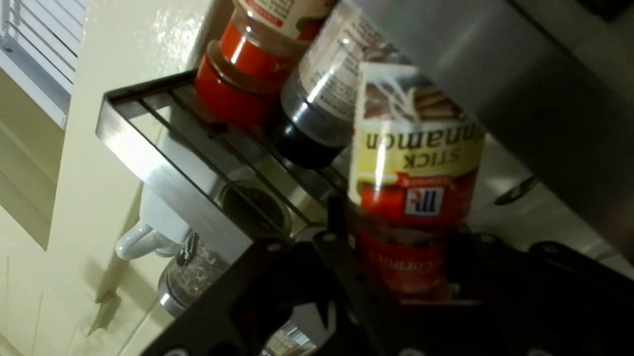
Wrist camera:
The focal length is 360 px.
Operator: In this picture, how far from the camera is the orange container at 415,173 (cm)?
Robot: 12.2 centimeters
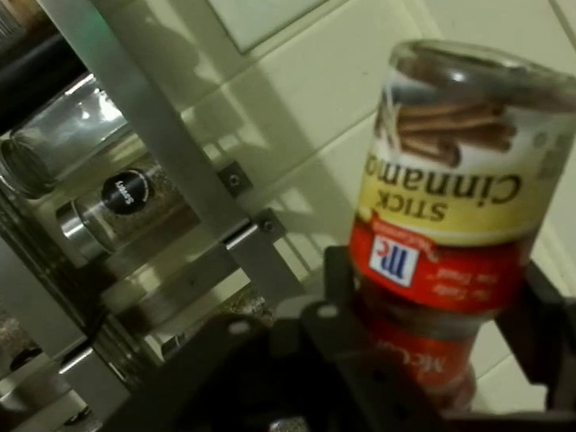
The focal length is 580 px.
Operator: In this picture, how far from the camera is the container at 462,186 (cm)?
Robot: 12.5 centimeters
